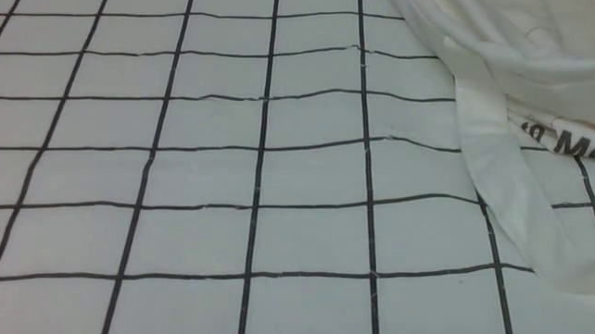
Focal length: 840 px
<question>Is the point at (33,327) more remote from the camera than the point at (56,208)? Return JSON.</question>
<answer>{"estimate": false}</answer>
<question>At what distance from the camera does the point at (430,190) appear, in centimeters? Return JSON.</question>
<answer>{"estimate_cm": 35.0}</answer>
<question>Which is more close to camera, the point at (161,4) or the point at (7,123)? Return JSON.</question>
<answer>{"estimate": "point at (7,123)"}</answer>
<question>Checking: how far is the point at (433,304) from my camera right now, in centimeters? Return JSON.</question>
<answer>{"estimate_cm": 30.2}</answer>
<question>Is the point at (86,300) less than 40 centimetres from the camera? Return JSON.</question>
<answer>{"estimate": true}</answer>
